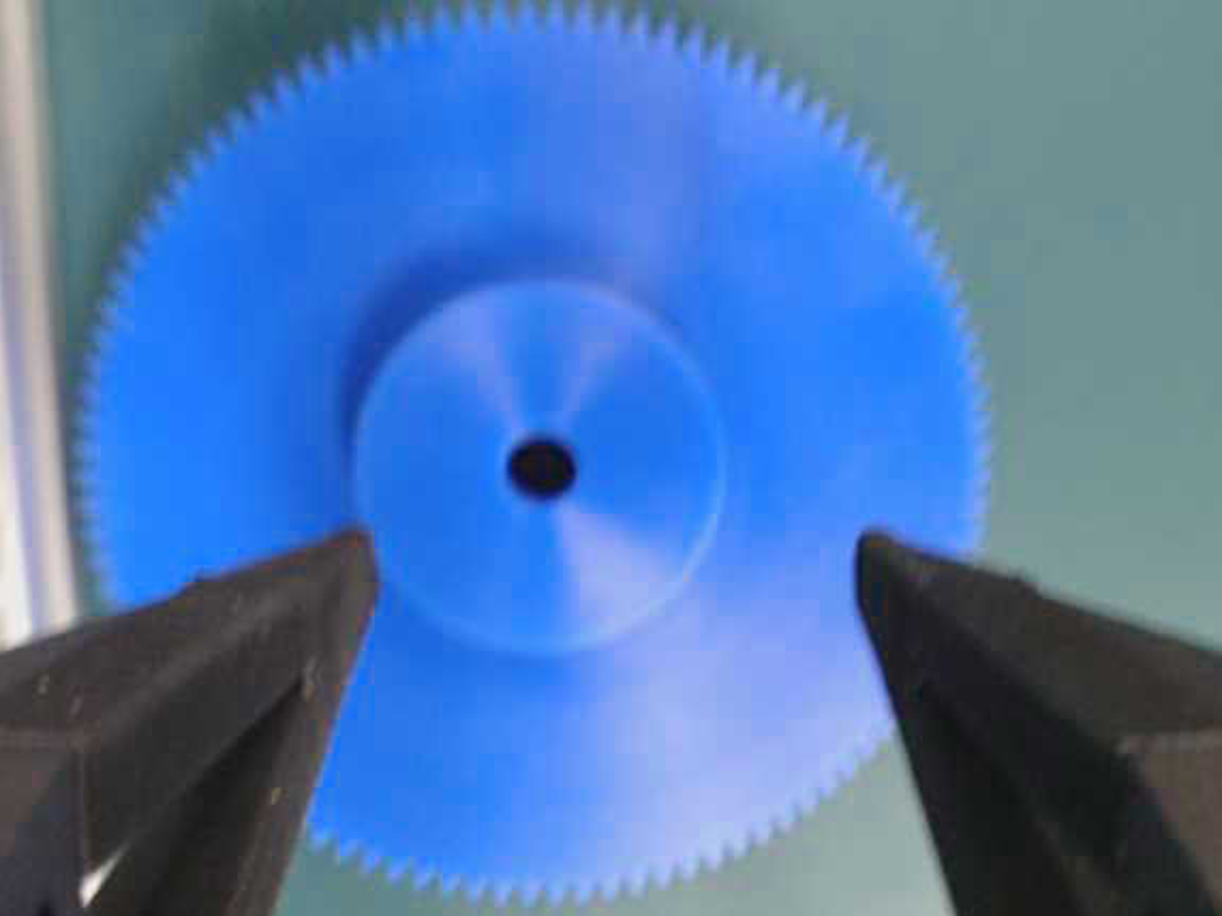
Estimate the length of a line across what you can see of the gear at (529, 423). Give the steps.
Actual size ≈ 14.8 cm
Opposite edges: (255, 106), (840, 782)
Size in pixels = √((840 − 255)² + (782 − 106)²) = 894 px
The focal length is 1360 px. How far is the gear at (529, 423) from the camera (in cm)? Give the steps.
Distance from the camera = focal length × actual size ÷ size in pixels = 1360 × 14.8 ÷ 894 = 22.5 cm
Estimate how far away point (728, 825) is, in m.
0.233
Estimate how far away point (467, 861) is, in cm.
23.1
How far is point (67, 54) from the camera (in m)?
0.242
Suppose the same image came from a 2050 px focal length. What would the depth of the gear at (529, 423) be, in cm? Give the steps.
Distance from the camera = focal length × actual size ÷ size in pixels = 2050 × 14.8 ÷ 894 = 33.9 cm
